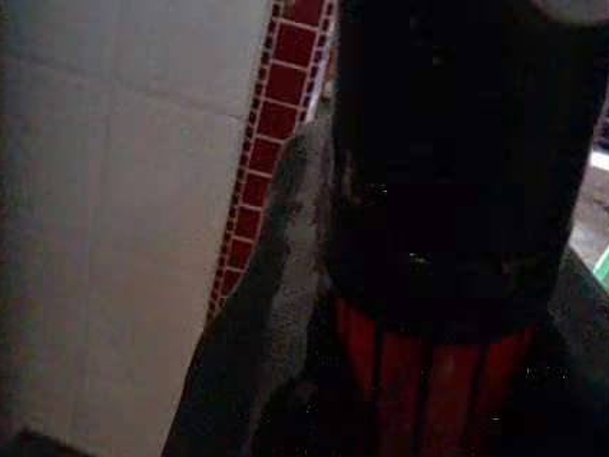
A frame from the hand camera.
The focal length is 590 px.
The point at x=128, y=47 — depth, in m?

0.763m, roughly.

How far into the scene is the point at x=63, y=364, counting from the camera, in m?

About 0.993m.

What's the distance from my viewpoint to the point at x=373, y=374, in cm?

Roughly 6.3cm.

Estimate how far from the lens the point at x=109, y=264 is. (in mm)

Somewhere near 907mm.

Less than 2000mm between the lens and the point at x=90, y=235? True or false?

true

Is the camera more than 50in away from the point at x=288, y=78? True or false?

false

